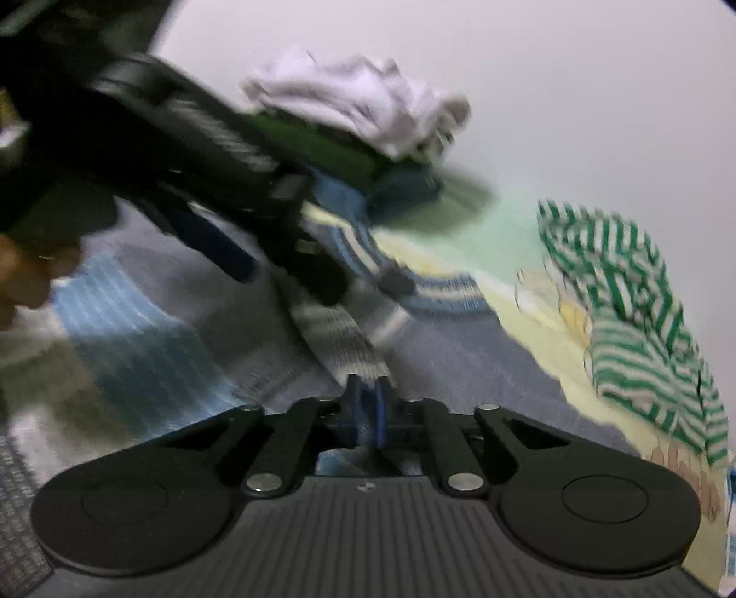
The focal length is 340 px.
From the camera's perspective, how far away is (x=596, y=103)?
339 millimetres

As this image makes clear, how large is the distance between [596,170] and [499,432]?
1.565 feet

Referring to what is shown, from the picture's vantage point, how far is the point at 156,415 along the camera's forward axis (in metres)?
0.140

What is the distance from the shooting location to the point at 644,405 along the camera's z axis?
0.674ft

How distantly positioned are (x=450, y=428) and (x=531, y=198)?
18.82 inches

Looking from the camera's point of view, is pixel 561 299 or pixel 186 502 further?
pixel 561 299

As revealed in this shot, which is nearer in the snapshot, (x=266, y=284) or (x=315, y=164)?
(x=266, y=284)

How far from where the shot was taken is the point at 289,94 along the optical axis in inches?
11.72

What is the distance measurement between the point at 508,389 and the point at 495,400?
0.016 metres

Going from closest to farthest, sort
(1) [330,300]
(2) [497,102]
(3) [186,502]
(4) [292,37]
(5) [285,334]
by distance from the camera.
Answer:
(3) [186,502] < (1) [330,300] < (5) [285,334] < (2) [497,102] < (4) [292,37]

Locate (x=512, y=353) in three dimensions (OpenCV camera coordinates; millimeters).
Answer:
(104, 42, 230)

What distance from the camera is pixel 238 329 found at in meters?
0.193

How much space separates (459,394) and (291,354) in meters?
0.103

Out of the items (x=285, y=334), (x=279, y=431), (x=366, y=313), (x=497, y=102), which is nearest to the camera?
(x=279, y=431)

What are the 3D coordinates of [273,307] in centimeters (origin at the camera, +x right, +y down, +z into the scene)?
(-6.1, 0.8, 21.2)

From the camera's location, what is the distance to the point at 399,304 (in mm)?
247

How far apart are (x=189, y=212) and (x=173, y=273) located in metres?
0.073

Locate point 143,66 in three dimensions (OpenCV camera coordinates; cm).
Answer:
(-6.2, -6.3, 6.1)

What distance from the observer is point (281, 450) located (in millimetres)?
67

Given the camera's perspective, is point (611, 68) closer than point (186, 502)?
No

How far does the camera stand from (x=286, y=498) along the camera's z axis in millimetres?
51

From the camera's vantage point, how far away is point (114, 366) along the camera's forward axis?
14.8cm

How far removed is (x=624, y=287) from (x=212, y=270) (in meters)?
0.388
